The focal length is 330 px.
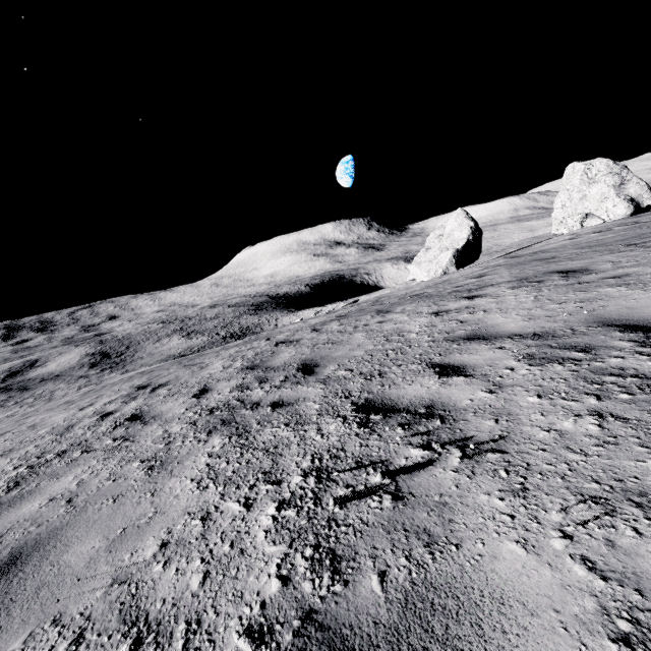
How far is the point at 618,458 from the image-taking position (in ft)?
5.70

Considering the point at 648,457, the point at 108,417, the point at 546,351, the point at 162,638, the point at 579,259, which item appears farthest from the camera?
the point at 579,259

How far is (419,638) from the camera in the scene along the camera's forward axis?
3.84 feet

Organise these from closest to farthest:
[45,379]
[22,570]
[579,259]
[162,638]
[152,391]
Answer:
[162,638] < [22,570] < [152,391] < [579,259] < [45,379]

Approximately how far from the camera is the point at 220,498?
2.36 meters

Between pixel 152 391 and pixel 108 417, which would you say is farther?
pixel 152 391

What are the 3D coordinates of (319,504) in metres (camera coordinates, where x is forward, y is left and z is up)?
(2.02, 0.03, -1.11)

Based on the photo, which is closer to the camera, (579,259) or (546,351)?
(546,351)

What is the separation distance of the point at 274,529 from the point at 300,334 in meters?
7.44

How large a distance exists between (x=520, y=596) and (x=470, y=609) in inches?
7.6

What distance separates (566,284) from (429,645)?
6.43 meters

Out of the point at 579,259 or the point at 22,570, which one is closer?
the point at 22,570

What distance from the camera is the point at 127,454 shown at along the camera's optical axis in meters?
3.72

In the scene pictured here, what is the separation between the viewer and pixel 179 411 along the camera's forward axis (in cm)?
488

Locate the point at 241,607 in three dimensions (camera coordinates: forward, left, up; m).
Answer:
(1.48, 0.38, -1.28)

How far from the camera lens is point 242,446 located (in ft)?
10.2

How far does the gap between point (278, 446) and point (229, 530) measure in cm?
95

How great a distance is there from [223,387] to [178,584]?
13.3 feet

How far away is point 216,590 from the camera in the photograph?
1.61 metres

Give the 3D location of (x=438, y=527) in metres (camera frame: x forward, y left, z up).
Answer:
(1.61, -0.56, -1.00)

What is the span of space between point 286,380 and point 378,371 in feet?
4.93

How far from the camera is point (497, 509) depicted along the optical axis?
63.9 inches

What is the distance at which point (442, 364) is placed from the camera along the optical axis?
12.4 ft
